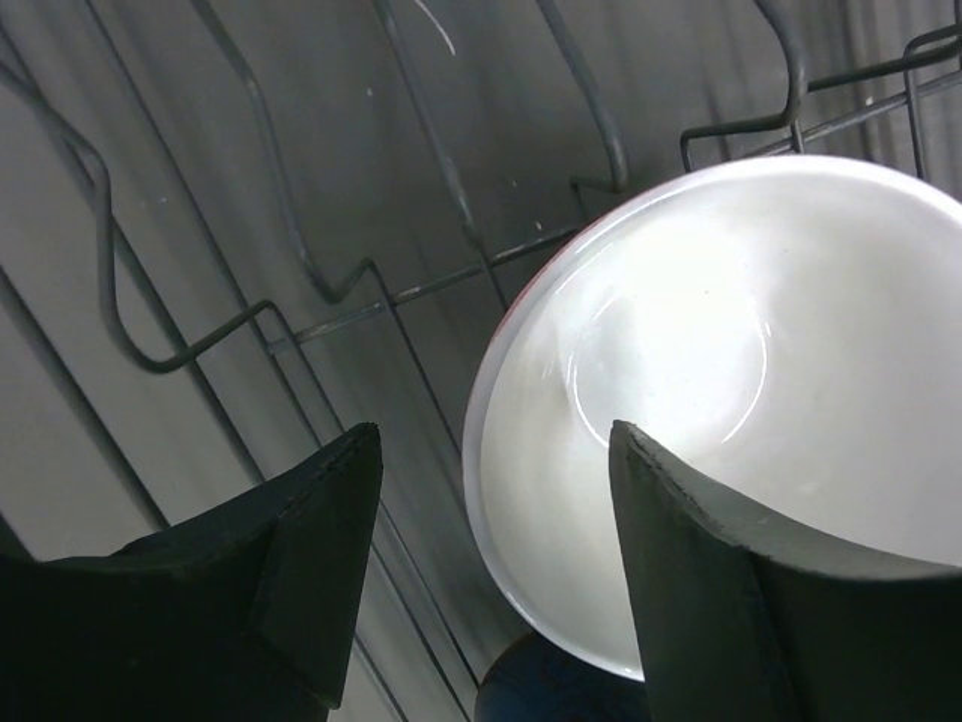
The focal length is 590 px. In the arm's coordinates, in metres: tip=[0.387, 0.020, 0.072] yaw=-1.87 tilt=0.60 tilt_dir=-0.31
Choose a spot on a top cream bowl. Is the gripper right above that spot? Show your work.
Top cream bowl: at (759, 312)
Where the gripper would land: (492, 437)
Error right in the picture ≈ 0.073 m
Error up in the picture ≈ 0.027 m
Picture right, in the arm's axes = (cos(yaw), sin(yaw)) = (cos(-1.87), sin(-1.87)) = (-0.295, -0.956)
Picture up, in the arm's axes = (-sin(yaw), cos(yaw)) = (0.956, -0.295)
Move = error right · picture right + error up · picture up = 0.073 · (-0.295, -0.956) + 0.027 · (0.956, -0.295) = (0.004, -0.078) m
Goal = tip + move = (0.387, 0.020) + (0.004, -0.078) = (0.391, -0.058) m
Length of the move = √(0.004² + (-0.078)²) = 0.078 m
Lined up (within 0.02 m)? 0.078 ≥ 0.02, so no
